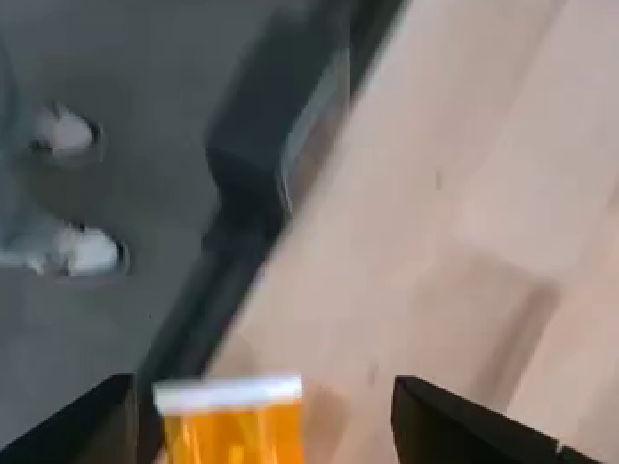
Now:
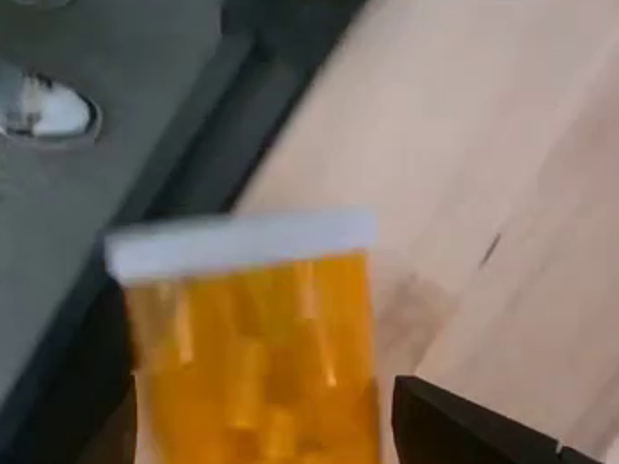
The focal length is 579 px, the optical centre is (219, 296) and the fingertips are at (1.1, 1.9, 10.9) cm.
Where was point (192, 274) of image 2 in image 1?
[201, 413]
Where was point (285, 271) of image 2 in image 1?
[251, 414]
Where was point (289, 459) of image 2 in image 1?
out of view
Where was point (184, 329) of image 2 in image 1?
[195, 446]
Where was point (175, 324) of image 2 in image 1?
[190, 443]
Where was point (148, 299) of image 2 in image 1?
[175, 425]
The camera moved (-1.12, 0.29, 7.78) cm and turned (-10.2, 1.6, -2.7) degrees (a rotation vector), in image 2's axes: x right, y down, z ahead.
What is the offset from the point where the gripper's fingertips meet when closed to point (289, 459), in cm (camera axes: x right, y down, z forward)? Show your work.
Same point in image 1: out of view, so can't triangulate
Estimated depth ≈ 11.0 cm
Right of the camera = (x - centre x) * depth / focal length = (289 - 219) * 11.0 / 579 = 1.3 cm
Down from the camera = (y - centre y) * depth / focal length = (459 - 296) * 11.0 / 579 = 3.1 cm
Offset = (right, down, depth) - fingertips = (1.3, 3.1, 11.0) - (1.1, 1.9, 10.9) = (0.2, 1.2, 0.1) cm
Would the fingertips close on that exact spot? maybe
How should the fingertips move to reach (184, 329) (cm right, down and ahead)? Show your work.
Same point in image 1: (195, 446)
Lens distortion: small
Corrected for the turn = (195, 446) rotated by (10.2, -1.6, 2.7) degrees = (175, 338)
Shift in x = 175 - 184 = -9 px, too small to triangulate
Estimated depth ≈ 10.9 cm
Right of the camera = (x - centre x) * depth / focal length = (184 - 219) * 10.9 / 579 = -0.7 cm
Down from the camera = (y - centre y) * depth / focal length = (329 - 296) * 10.9 / 579 = 0.6 cm
Offset = (right, down, depth) - fingertips = (-0.7, 0.6, 10.9) - (1.1, 1.9, 10.9) = (-1.8, -1.3, 0.0) cm
Would the fingertips close on that exact spot? maybe
